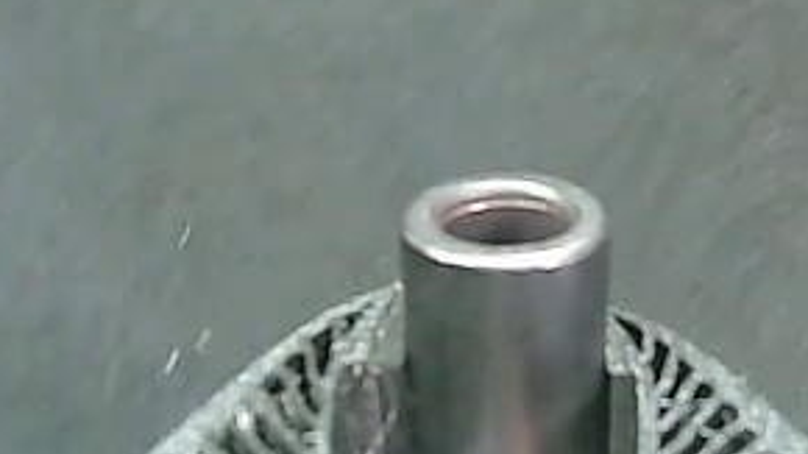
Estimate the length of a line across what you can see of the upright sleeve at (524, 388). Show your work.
Physical size ≈ 2.0 cm
Endpoints: (400, 381), (609, 393)
Size in the image = sqrt((609 - 400)^2 + (393 - 381)^2) = 209 px
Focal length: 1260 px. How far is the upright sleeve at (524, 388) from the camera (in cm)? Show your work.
Distance = focal length * physical size / size in the image = 1260 * 2.0 / 209 = 12.1 cm
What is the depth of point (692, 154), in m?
0.230
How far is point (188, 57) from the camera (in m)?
0.217
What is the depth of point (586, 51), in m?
0.234
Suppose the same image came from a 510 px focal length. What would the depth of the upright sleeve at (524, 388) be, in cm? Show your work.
Distance = focal length * physical size / size in the image = 510 * 2.0 / 209 = 4.9 cm
